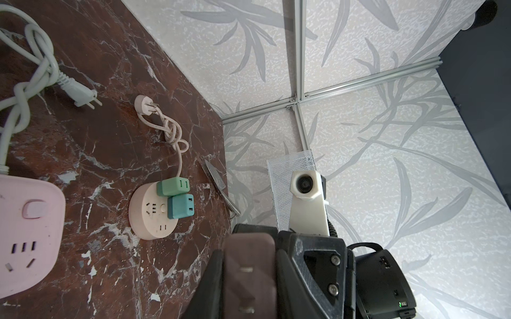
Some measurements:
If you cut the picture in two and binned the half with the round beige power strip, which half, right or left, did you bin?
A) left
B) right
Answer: A
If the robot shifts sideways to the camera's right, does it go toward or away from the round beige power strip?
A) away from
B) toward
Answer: A
